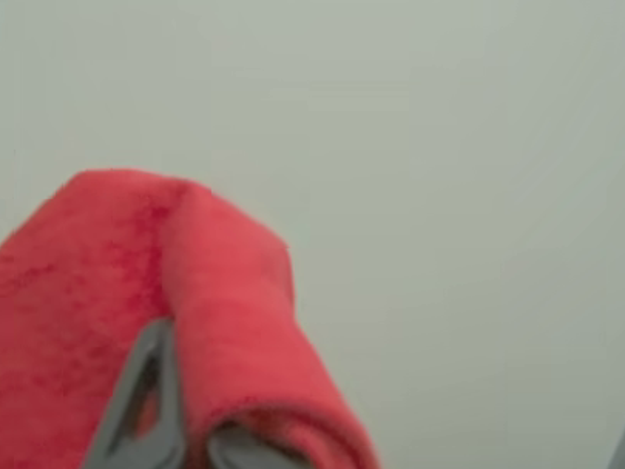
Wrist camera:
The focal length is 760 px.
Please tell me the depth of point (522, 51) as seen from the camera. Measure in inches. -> 33.5 inches
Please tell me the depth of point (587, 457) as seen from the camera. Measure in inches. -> 47.2 inches
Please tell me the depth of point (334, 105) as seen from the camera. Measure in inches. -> 29.7 inches
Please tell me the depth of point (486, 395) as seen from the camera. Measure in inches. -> 40.2 inches
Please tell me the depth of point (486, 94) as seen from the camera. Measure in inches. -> 33.4 inches
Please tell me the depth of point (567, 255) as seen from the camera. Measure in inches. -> 39.7 inches
